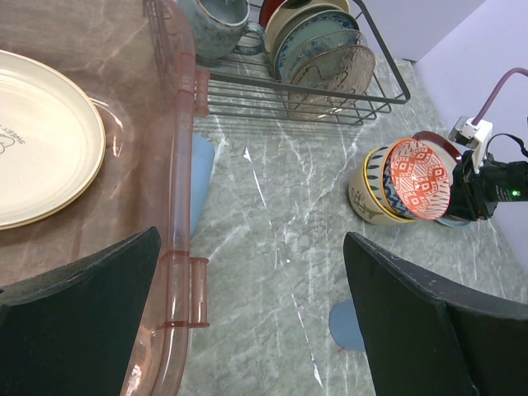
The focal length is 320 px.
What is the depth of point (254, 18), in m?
0.563
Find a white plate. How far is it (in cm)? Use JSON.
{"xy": [52, 129], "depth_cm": 33.8}
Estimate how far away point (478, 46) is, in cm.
76.9
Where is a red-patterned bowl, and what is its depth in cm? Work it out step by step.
Position in the image: (418, 173)
Endpoints: (401, 142), (439, 217)
Apparent size = √((439 - 401)² + (217 - 142)²) = 84 px
Actual size ≈ 11.9 cm
Distance = focal length × actual size / apparent size = 320 × 11.9 / 84 = 45.3 cm
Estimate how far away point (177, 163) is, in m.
0.234
